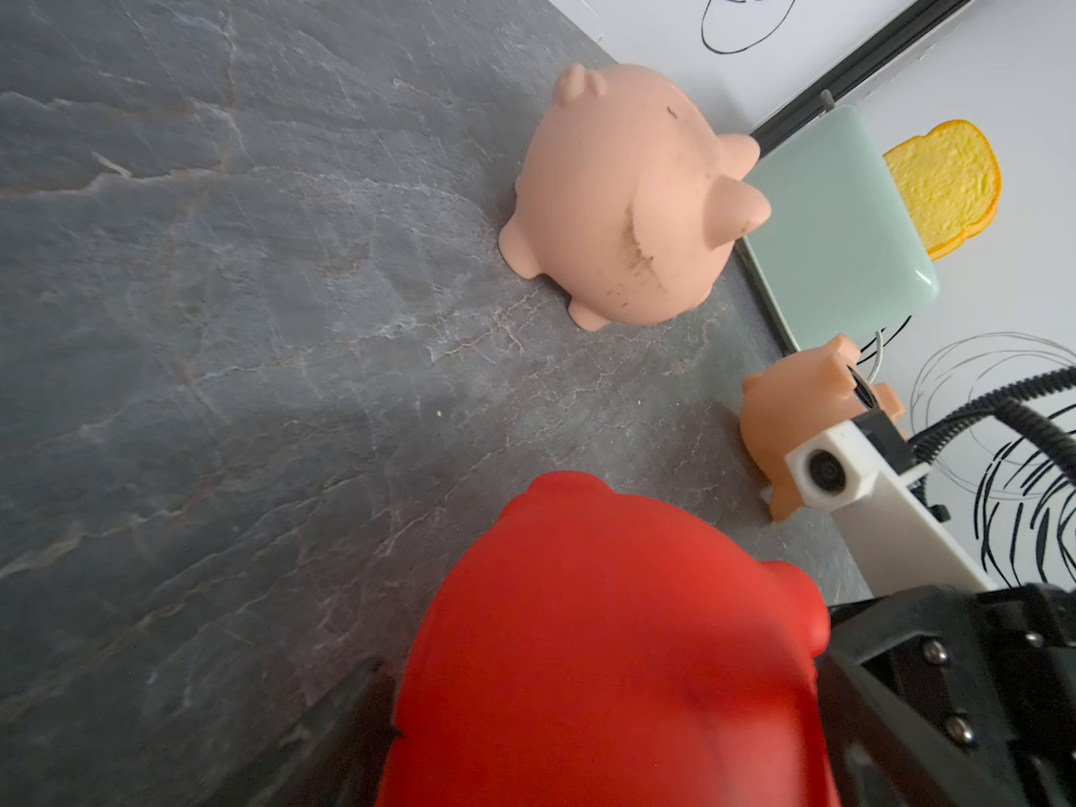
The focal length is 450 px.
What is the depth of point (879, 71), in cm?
62.9
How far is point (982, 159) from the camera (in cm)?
43.8
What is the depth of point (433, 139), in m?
0.221
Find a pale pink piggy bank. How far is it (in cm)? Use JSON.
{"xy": [634, 200], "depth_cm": 19.1}
